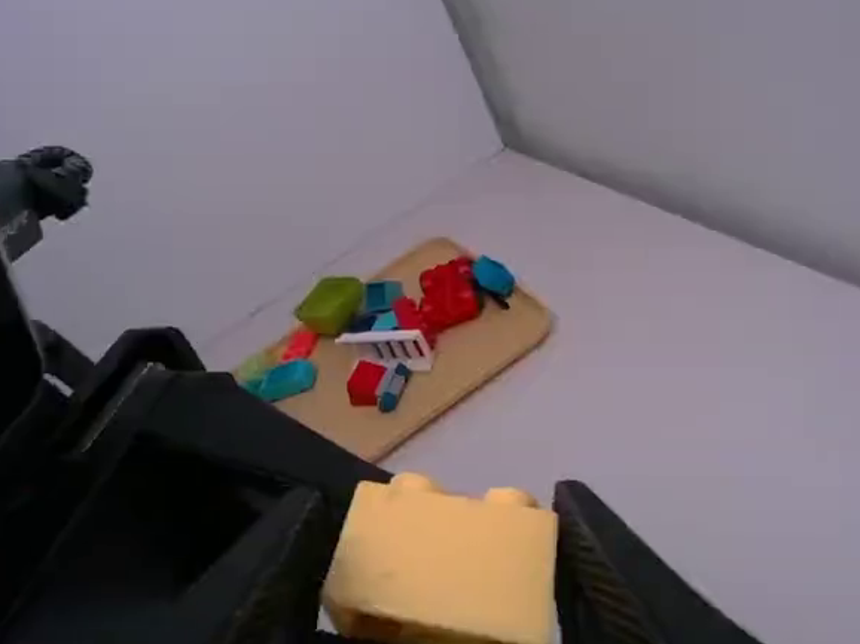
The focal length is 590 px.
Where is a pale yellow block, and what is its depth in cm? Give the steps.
Pixel: (456, 570)
Edge pixels: (336, 551), (553, 582)
Apparent size = sqrt((553 - 336)**2 + (582 - 551)**2) = 219 px
Real size ~ 3.1 cm
Distance from the camera = focal length * real size / apparent size = 590 * 3.1 / 219 = 8.4 cm
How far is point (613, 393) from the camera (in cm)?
44.8
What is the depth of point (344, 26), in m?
0.725
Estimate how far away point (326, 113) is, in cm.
75.8
